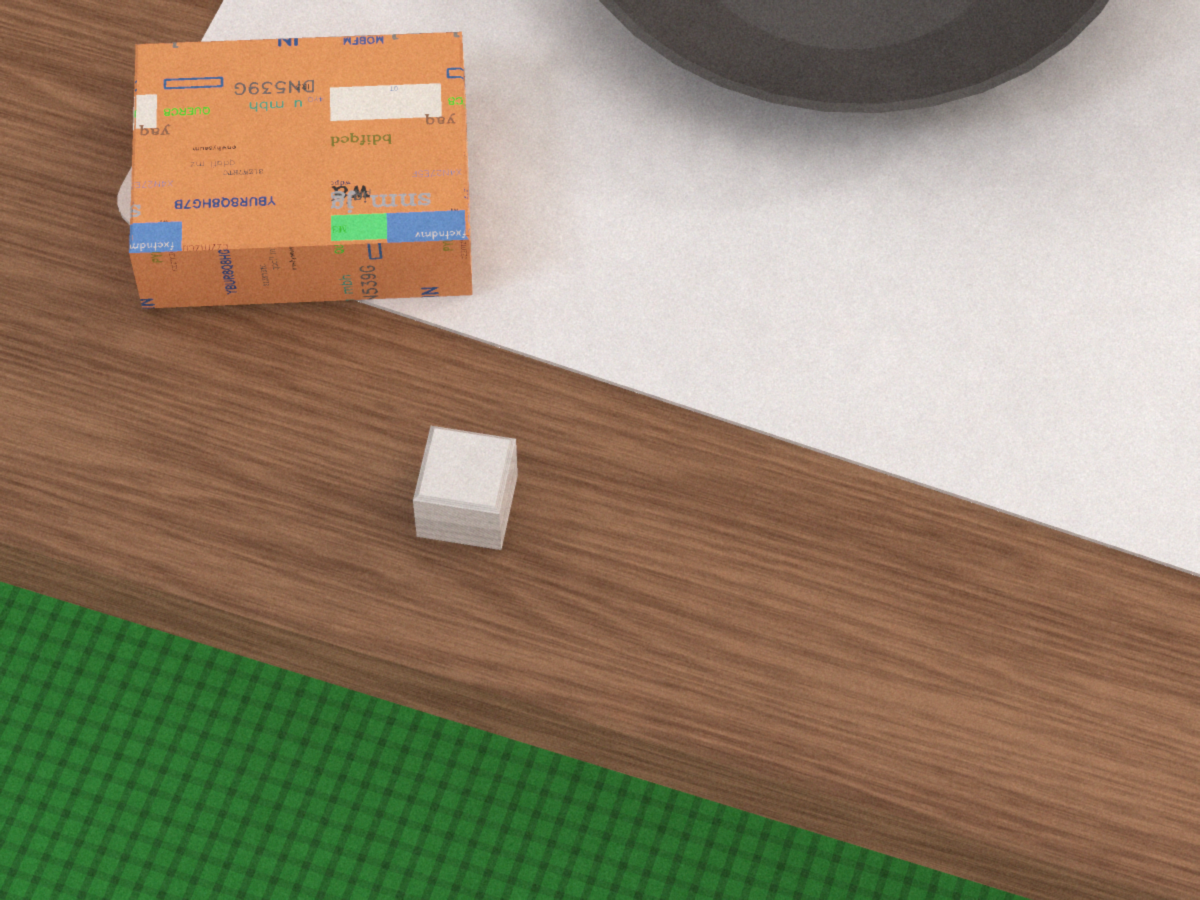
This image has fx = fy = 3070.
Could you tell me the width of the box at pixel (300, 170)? 8.6 centimetres.
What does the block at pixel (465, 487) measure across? 2.3 centimetres.
